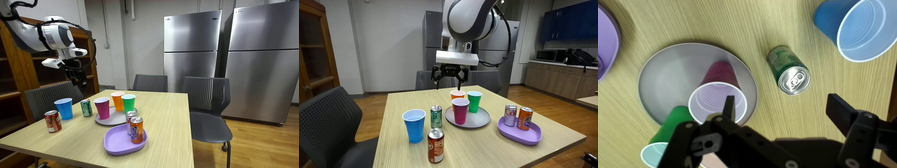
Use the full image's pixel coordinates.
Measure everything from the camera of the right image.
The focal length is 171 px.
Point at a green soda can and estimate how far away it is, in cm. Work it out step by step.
Location: (783, 59)
Opposite edges: (775, 81), (800, 59)
Size in pixels = √((800 - 775)² + (81 - 59)²) = 33 px
Physical size ≈ 5.6 cm
Distance from the camera = focal length × physical size / size in pixels = 171 × 5.6 / 33 = 29.0 cm
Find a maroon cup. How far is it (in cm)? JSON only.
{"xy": [719, 74], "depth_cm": 28.9}
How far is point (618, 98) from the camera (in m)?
0.399
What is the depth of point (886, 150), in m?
0.116
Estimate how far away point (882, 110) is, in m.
0.464
